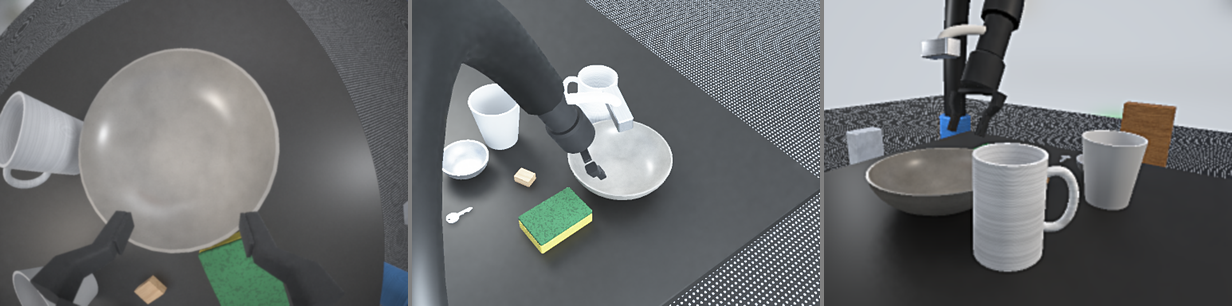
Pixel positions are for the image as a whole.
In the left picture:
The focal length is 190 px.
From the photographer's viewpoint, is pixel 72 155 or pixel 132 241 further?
pixel 72 155

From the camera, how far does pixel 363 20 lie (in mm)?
948

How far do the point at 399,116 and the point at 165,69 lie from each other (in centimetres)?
163.3

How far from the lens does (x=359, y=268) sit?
152 millimetres

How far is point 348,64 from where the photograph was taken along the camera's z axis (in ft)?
2.96

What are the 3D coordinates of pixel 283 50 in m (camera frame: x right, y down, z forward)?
(0.105, -0.136, 0.205)

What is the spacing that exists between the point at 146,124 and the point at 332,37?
148.5 cm

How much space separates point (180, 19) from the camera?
0.748ft

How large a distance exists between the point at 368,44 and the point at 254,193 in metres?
1.78

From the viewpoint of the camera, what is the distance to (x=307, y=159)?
0.18 m

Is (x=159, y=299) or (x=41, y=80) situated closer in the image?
(x=159, y=299)

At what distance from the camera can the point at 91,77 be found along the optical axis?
0.23m

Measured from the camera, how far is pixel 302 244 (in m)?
0.17

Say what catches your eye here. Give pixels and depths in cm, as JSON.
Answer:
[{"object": "sponge", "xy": [240, 276], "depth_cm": 14.6}, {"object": "block", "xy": [150, 289], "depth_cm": 16.3}, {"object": "bowl", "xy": [179, 148], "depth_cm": 19.4}, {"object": "mug", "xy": [37, 140], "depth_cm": 11.9}]

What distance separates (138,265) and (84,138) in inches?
6.15

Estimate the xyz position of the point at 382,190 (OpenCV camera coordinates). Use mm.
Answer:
(1126, 239, 764)

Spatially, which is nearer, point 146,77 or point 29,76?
point 146,77

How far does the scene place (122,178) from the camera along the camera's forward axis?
18.4cm
